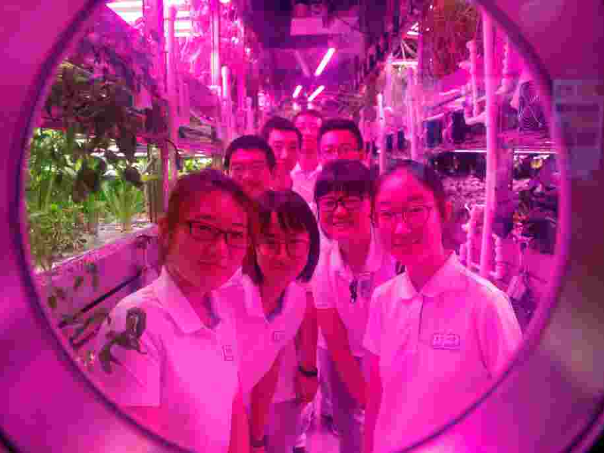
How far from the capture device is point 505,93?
1250 mm

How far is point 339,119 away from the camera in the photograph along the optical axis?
1.27m

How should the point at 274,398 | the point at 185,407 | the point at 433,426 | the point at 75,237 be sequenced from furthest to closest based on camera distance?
the point at 75,237, the point at 274,398, the point at 185,407, the point at 433,426

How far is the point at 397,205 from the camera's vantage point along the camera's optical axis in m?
0.88

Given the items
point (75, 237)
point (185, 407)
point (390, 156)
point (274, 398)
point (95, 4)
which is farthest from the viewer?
point (390, 156)

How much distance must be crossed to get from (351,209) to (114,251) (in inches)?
31.2

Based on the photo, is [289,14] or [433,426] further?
[289,14]

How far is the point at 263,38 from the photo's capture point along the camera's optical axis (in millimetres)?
1510

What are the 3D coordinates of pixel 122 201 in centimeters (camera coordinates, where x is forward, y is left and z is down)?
(119, 48, -6)

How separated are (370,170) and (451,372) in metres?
0.46

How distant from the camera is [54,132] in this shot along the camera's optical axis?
102 centimetres

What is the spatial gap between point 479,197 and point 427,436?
984 millimetres

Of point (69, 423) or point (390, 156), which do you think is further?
point (390, 156)

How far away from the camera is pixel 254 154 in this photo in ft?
3.31

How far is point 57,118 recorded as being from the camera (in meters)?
0.95

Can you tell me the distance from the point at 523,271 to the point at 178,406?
84cm

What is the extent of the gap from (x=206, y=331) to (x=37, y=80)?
57cm

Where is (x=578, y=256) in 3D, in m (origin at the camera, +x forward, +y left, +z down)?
(0.51, -0.31, 0.03)

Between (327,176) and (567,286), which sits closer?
(567,286)

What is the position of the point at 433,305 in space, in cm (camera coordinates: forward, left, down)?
(97, -28, 17)

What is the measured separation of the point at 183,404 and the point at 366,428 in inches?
16.6

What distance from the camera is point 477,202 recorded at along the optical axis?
4.66 feet

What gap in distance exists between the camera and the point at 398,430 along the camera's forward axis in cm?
91
